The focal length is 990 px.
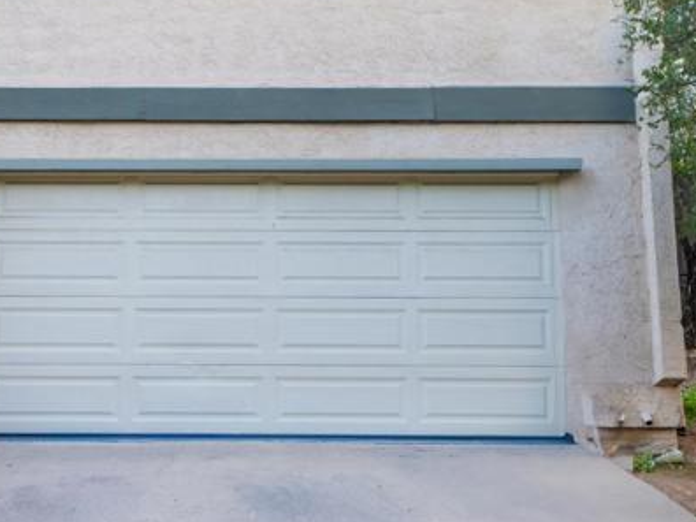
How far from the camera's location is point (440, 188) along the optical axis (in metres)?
8.65

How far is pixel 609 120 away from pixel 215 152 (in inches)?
133

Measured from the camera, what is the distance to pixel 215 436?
849 cm

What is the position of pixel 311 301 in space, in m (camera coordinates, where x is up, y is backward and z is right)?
(-0.32, -8.55, -0.32)

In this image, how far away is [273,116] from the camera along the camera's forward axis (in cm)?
842

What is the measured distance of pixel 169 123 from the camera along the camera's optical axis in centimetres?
841

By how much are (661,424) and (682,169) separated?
2.22 meters

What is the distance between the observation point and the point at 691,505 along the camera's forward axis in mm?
7157

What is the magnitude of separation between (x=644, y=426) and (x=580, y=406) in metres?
0.51

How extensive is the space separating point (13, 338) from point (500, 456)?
13.4 feet

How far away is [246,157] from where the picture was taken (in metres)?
8.43

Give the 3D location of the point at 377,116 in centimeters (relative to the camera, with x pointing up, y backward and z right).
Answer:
(124, -843, 24)

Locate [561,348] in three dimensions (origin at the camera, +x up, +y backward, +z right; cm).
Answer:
(-70, -855, 176)

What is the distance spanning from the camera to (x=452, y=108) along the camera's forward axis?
8480mm

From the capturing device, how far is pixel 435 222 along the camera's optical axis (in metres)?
8.62

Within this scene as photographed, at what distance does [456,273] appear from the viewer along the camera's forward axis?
859 cm

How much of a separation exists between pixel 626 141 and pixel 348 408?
3260 millimetres
